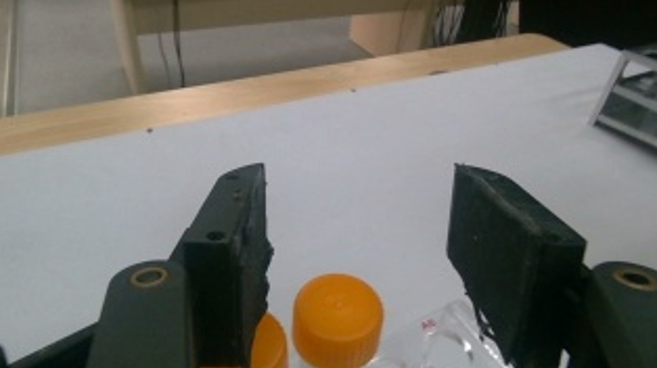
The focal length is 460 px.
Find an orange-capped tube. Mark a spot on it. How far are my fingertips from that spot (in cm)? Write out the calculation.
Where the fingertips would meet: pixel (353, 202), depth ~ 11.2 cm
Orange-capped tube: pixel (337, 312), depth ~ 10.3 cm
Ahead = object depth - fingertip depth = 10.3 - 11.2 = -0.9 cm
Right of the fingertips ~ -0.4 cm
Down from the fingertips ~ 2.5 cm
Distance = sqrt(ahead**2 + right**2 + down**2) = sqrt((-0.9)**2 + (-0.4)**2 + 2.5**2) = 2.7 cm
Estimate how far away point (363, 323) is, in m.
0.102
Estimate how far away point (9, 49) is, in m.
2.125
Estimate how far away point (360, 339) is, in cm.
10.0
